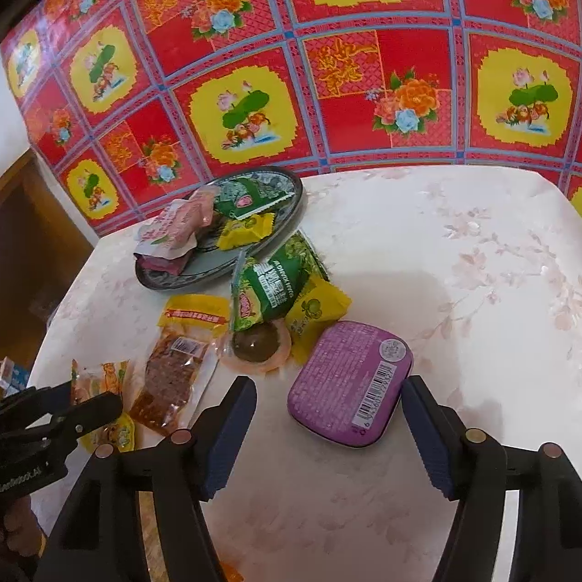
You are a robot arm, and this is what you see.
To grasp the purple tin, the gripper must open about 4.5 cm.
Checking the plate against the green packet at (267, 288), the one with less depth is the green packet.
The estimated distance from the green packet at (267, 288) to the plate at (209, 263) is 9.8 cm.
